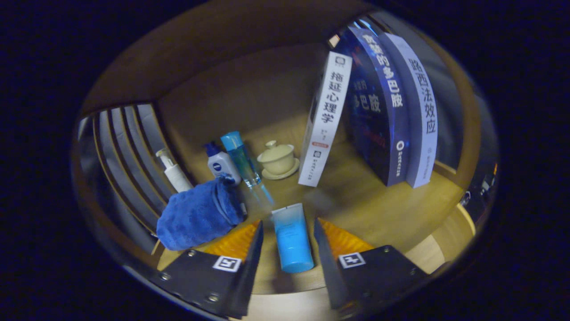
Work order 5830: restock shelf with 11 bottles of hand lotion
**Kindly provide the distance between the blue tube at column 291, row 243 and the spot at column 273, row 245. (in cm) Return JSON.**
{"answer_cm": 4.6}

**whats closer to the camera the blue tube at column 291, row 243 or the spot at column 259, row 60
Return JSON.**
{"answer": "blue tube at column 291, row 243"}

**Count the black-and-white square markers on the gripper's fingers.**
Two markers

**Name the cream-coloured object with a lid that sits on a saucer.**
A lidded tea cup

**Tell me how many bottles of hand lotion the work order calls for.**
11 bottles

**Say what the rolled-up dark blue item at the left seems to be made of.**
It seems to be made of soft, fluffy fabric.

